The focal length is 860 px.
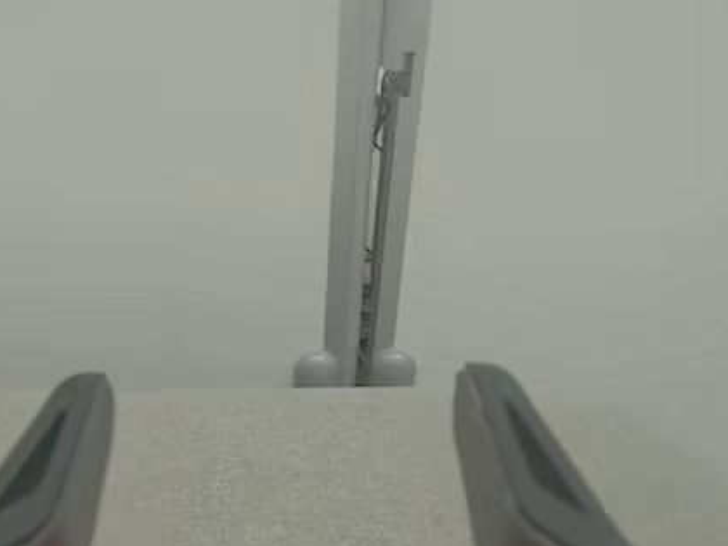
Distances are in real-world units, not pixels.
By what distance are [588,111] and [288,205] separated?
25.6 centimetres

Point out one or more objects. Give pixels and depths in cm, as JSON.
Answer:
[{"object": "metal post", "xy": [377, 144], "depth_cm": 71.8}]

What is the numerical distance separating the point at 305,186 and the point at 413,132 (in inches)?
3.85

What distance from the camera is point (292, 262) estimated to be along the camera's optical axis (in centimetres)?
74.3

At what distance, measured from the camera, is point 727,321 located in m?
0.826

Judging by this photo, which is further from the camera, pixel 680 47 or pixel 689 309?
pixel 689 309

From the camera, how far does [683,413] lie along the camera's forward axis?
2.827ft

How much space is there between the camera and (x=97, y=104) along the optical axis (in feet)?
2.196

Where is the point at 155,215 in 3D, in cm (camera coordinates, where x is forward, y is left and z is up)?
(70.9, 17.6, 4.8)

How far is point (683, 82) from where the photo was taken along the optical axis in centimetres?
73.2

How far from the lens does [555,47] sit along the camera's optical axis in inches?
27.81

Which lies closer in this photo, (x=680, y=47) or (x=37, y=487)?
(x=37, y=487)

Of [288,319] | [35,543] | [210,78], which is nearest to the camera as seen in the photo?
[35,543]

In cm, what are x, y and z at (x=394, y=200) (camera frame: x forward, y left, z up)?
(73.5, -2.4, 6.0)

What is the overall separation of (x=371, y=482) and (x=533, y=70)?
0.435m

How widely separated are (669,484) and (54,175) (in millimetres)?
510

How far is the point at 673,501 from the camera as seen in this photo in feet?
1.338

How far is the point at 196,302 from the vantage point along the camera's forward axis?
0.745 m
